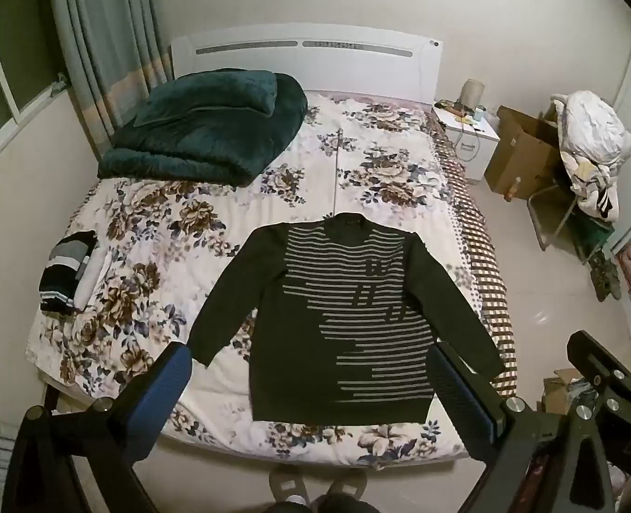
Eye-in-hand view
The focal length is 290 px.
Tell which is farther away: the spot at pixel (346,498) or the spot at pixel (229,107).
Answer:
spot at pixel (229,107)
Point to a dark sweater, then give the depth in centimetres. Not visible? Then just say not visible.
Answer:
(343,321), 72.5 cm
Is a white nightstand in the frame? Write 1 for yes and 0 for no.
Answer:
1
Find a cardboard box and give the pixel. Not visible? Then just say not visible.
Answer:
(524,154)
Point to the folded teal blanket. Not visible? Then just say not visible.
Answer:
(208,129)
